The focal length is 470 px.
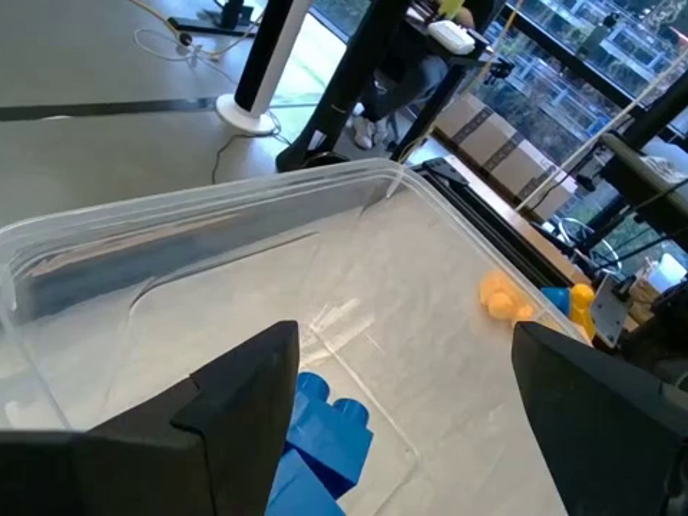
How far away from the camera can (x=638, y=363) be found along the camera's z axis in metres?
0.56

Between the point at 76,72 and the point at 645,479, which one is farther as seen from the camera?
the point at 76,72

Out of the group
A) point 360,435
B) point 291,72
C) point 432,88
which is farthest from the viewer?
point 291,72

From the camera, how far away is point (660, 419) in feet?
0.20

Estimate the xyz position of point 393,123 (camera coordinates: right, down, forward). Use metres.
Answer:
(0.324, -0.874, 3.031)

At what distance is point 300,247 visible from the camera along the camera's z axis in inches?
17.54

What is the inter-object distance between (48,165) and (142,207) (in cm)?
156.7

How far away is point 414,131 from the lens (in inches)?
91.51

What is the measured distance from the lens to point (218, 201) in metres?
0.20

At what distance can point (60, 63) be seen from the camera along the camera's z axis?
6.041ft

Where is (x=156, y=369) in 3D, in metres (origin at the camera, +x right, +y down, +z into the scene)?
(-0.120, 0.071, 0.298)

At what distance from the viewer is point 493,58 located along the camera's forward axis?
2.07 metres

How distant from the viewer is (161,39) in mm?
2385

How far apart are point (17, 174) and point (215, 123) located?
0.89m

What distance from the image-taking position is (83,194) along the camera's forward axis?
145.7 cm

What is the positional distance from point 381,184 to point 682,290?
441mm

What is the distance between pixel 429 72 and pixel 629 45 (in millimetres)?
1482

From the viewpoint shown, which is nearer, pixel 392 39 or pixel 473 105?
pixel 392 39

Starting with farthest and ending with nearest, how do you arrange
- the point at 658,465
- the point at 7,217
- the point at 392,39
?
the point at 392,39, the point at 7,217, the point at 658,465

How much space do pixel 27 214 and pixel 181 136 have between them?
74.3 centimetres

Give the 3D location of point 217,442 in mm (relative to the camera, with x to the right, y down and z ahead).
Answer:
(-17, 25, 63)

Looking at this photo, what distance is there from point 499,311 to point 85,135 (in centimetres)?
163.9

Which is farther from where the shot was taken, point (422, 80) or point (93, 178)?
point (422, 80)
